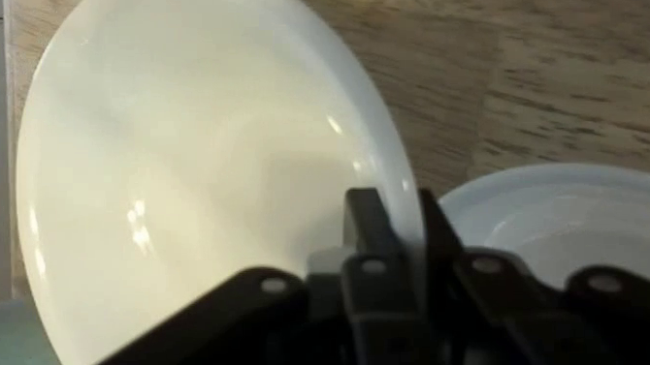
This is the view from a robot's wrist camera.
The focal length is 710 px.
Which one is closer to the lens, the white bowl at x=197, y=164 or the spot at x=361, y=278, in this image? It's the spot at x=361, y=278.
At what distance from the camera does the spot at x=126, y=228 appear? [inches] The spot at x=126, y=228 sits about 8.5 inches away.
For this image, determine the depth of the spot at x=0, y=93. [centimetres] 138.8 centimetres or so.
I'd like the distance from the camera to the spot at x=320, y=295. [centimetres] Roughly 12.9 centimetres.
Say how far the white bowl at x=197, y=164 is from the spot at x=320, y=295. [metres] About 0.089 metres.
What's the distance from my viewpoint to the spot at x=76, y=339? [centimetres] Its depth is about 21.1 centimetres.
